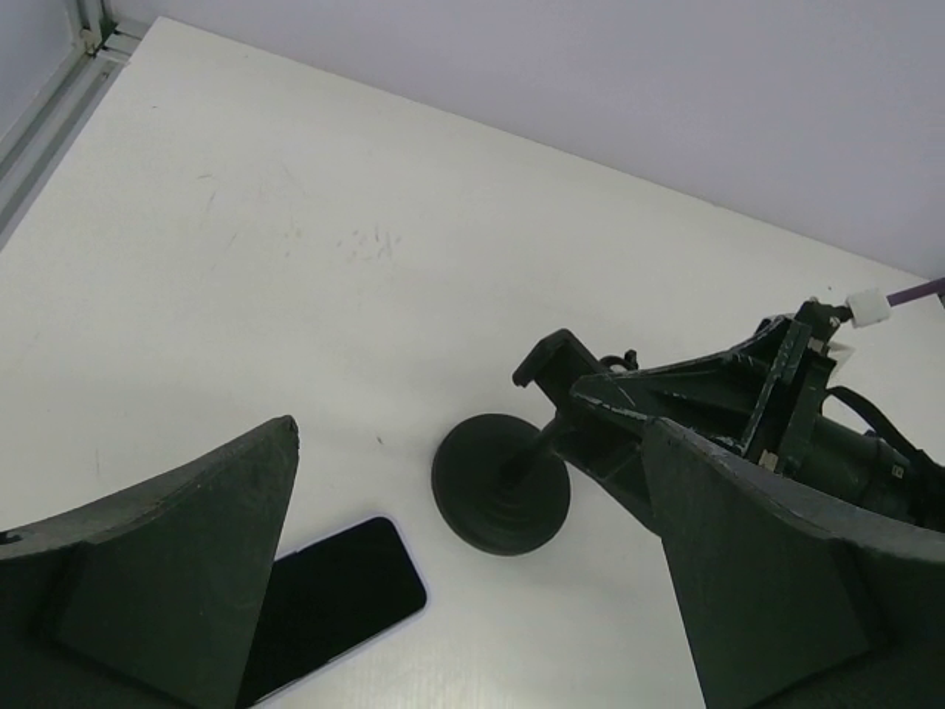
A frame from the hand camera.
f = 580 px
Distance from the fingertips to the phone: 267 millimeters.
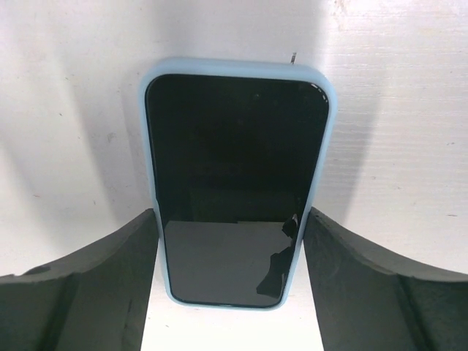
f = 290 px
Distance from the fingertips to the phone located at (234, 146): 47 millimeters.
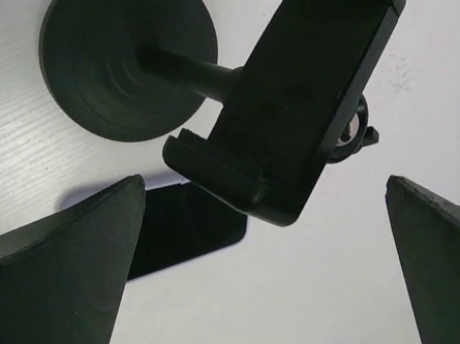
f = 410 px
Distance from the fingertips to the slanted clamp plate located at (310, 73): 55 millimeters.
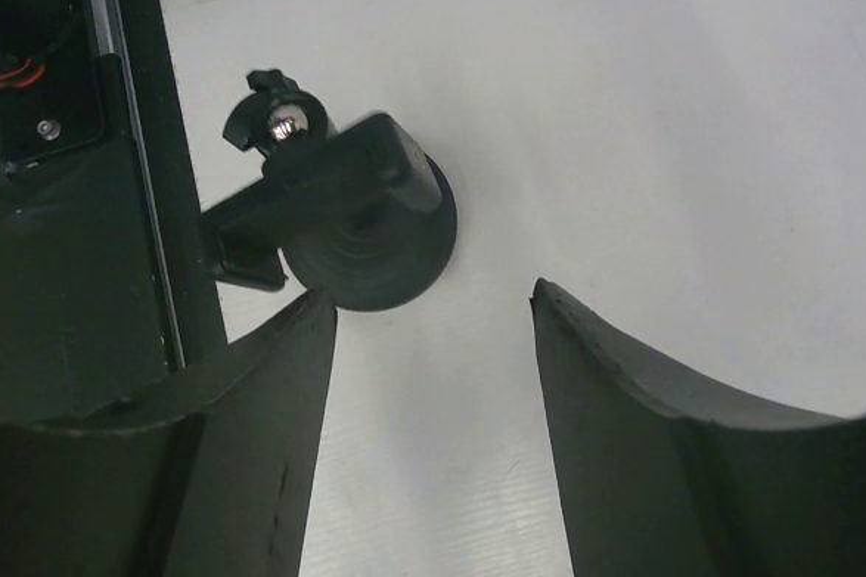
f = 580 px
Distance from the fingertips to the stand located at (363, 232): 194 millimeters.
